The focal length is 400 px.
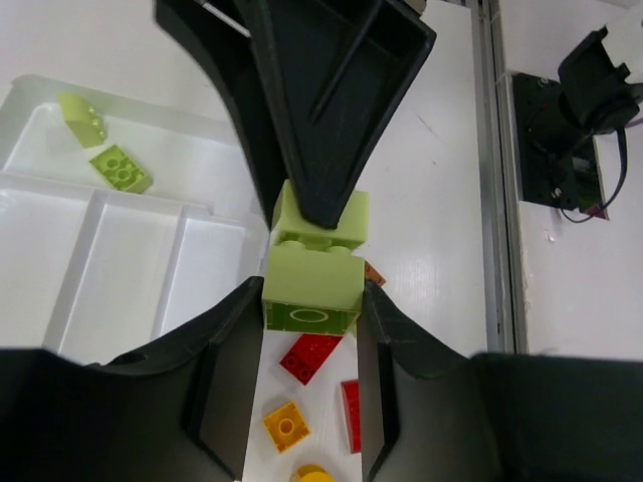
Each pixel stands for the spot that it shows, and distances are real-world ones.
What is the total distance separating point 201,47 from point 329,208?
9.6 centimetres

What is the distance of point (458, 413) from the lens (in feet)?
0.138

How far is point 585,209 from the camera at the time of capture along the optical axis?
488 millimetres

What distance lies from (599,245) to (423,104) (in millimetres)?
278

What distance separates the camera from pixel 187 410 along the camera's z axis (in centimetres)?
6.8

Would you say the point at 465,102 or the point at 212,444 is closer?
the point at 212,444

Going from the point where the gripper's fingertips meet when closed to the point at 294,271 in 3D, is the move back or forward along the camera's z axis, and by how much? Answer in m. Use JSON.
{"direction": "back", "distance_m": 0.023}

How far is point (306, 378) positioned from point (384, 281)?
0.416ft

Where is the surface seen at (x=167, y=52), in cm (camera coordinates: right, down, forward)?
(-18.1, -22.5, 45.9)

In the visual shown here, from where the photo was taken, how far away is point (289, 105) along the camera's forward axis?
0.132 metres

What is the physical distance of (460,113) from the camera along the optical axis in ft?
1.686

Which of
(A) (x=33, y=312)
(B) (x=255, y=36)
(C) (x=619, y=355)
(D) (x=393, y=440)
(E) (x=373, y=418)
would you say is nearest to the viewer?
(D) (x=393, y=440)

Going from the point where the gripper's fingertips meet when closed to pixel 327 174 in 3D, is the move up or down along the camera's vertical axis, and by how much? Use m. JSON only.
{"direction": "up", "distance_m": 0.041}

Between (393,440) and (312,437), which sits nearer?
(393,440)

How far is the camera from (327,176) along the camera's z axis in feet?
0.441

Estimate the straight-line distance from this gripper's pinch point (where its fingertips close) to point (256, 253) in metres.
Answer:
0.256

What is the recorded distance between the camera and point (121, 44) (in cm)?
45.0

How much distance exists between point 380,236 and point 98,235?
11.16 inches

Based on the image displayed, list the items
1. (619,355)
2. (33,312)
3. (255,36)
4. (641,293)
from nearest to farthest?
1. (255,36)
2. (33,312)
3. (619,355)
4. (641,293)

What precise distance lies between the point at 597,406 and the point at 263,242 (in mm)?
380

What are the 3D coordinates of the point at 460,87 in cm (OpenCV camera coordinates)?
(18.8, -21.2, 52.9)

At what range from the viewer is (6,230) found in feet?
1.183

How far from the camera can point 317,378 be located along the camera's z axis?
37.3 centimetres

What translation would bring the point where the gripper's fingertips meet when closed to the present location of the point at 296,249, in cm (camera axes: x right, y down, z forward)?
(-0.2, -1.5, -1.9)

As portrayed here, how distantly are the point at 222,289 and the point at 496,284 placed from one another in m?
0.298

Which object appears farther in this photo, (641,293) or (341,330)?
(641,293)

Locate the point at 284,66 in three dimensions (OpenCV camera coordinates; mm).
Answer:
(-12, -60, 133)
